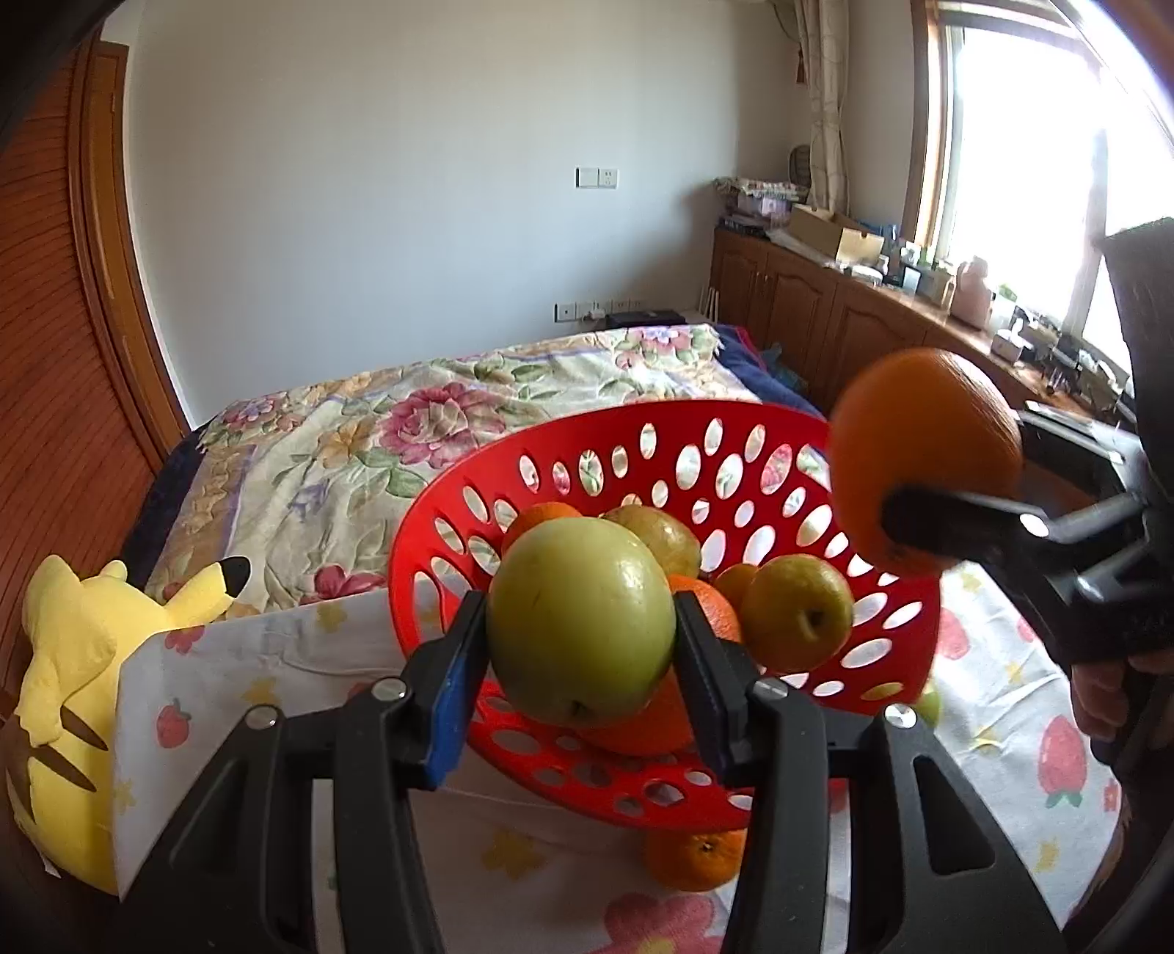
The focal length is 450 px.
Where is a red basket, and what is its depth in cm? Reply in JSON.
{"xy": [596, 461], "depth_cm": 27.9}
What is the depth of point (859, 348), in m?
1.25
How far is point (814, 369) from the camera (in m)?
1.48
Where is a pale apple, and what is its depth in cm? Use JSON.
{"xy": [580, 617], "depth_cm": 9.1}
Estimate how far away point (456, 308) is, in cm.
168.3
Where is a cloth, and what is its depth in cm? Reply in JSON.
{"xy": [523, 872], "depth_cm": 14.5}
